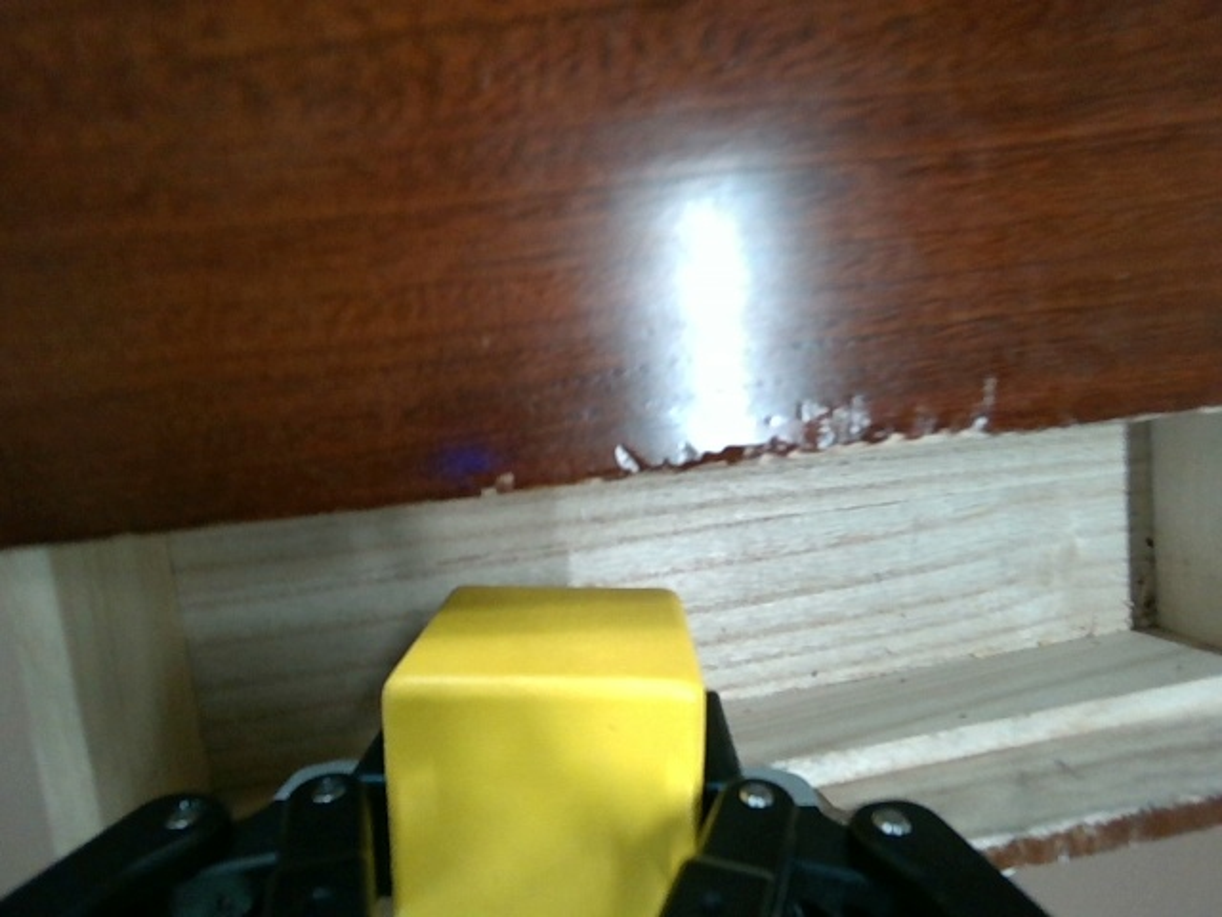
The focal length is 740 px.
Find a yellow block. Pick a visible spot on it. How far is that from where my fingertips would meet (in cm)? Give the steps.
Where the fingertips would meet: at (567, 730), depth ≈ 16.4 cm
Yellow block: at (545, 707), depth ≈ 12.2 cm
Forward = object depth - fingertip depth = 12.2 - 16.4 = -4.2 cm
Right of the fingertips ≈ -0.1 cm
Down from the fingertips ≈ -1.9 cm
Total distance = √(forward² + right² + down²) = √((-4.2)² + (-0.1)² + (-1.9)²) = 4.6 cm
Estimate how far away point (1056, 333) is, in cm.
13.9
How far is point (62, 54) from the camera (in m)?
0.112
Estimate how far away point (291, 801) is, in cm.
11.2
